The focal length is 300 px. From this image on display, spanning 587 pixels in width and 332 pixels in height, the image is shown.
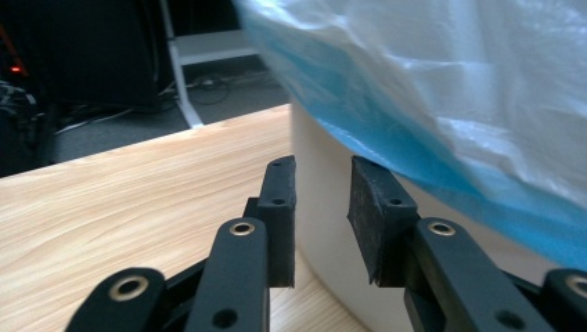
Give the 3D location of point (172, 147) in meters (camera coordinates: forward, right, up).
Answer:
(0.345, -0.139, 0.022)

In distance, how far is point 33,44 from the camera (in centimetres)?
133.1

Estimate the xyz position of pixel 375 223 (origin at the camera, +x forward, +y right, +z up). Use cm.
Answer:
(8.1, 2.2, -1.5)

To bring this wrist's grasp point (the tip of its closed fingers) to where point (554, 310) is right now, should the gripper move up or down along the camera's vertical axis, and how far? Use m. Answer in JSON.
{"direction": "down", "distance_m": 0.020}

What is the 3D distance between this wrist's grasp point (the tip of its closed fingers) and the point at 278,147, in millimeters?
240

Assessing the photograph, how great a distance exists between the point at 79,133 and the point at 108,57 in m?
0.397

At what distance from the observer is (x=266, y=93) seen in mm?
1929

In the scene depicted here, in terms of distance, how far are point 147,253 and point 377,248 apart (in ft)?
0.693

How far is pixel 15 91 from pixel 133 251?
4.750ft

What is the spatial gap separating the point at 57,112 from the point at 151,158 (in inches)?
59.62

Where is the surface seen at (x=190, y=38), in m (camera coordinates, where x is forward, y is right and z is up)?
(1.576, -0.544, 0.676)

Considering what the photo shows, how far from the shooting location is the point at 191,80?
6.108 feet

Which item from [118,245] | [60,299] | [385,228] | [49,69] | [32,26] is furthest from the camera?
[49,69]

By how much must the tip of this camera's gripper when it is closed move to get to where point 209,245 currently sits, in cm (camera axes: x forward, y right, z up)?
(12.8, -7.7, -5.6)

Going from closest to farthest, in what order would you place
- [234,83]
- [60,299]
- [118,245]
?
[60,299] < [118,245] < [234,83]

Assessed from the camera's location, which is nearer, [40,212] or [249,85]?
[40,212]

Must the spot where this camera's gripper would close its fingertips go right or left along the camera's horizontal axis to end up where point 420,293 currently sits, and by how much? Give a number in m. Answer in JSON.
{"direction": "right", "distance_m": 0.020}

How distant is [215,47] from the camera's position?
5.368ft

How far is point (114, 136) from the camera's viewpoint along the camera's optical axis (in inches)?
56.31

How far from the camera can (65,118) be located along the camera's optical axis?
4.963 ft

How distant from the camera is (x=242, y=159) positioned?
33.0cm

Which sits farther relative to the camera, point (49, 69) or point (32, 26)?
point (49, 69)

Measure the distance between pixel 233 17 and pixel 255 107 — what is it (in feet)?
1.648

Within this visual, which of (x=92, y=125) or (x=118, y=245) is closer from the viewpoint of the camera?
(x=118, y=245)

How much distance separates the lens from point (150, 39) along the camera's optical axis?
1407 mm

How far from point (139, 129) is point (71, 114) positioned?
39.6 cm

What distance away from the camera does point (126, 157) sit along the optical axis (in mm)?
327
